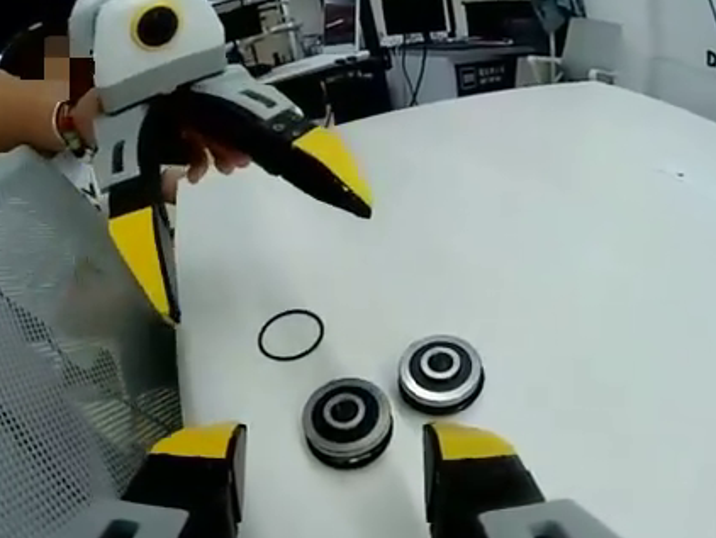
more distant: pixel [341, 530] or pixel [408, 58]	Pixel [408, 58].
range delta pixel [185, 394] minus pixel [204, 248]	-14 centimetres.
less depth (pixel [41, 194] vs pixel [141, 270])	Pixel [141, 270].
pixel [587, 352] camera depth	18 centimetres.
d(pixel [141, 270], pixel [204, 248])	22 centimetres.
